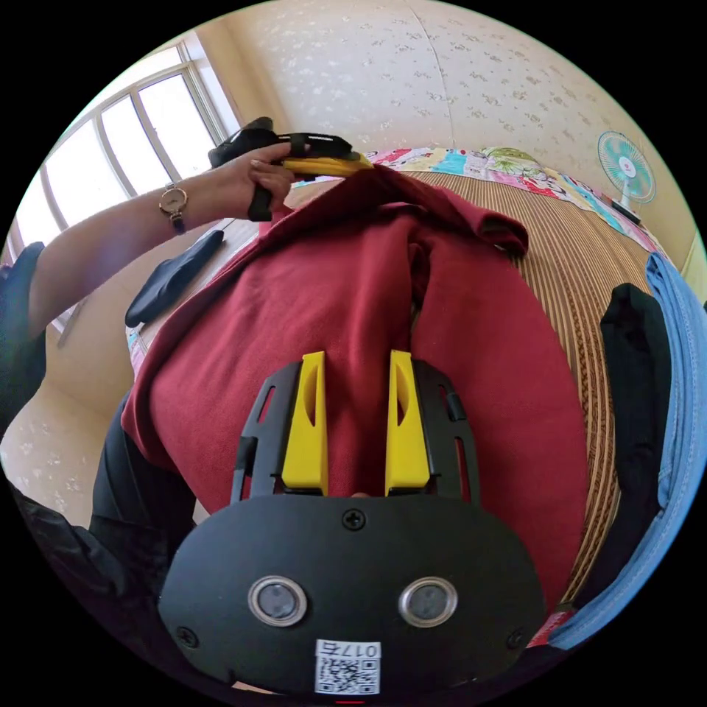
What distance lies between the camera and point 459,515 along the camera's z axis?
43mm

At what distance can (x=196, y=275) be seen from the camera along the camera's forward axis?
1.691 feet

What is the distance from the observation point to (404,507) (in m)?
0.047

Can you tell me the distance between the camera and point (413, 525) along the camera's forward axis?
0.140 feet

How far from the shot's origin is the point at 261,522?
1.65 inches

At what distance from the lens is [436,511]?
0.148ft

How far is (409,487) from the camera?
59 millimetres

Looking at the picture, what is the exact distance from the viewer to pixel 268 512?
4.5 centimetres

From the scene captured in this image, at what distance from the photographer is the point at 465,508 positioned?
44 millimetres
